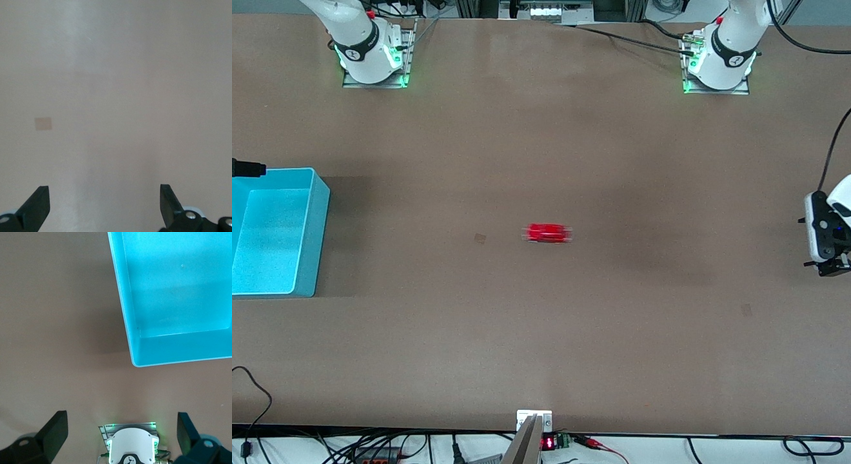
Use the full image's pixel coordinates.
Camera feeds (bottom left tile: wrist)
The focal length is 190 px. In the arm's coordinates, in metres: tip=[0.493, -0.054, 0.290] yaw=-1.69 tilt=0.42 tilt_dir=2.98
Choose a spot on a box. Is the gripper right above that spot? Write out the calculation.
Box: at (193, 348)
Spot straight below the gripper: (131, 319)
Error right in the image ≈ 0.128 m
Error up in the image ≈ -0.067 m
Image right, in the arm's axes = (cos(yaw), sin(yaw)) = (cos(-1.69), sin(-1.69)) = (-0.119, -0.993)
Image up, in the arm's axes = (-sin(yaw), cos(yaw)) = (0.993, -0.119)
Move = error right × image right + error up × image up = 0.128 × (-0.119, -0.993) + (-0.067) × (0.993, -0.119) = (-0.082, -0.119) m
New position = tip + move = (0.493, -0.054) + (-0.082, -0.119) = (0.411, -0.173) m
Distance to move = √((-0.082)² + (-0.119)²) = 0.145 m
Lined up (within 0.02 m)? 0.145 ≥ 0.02, so no
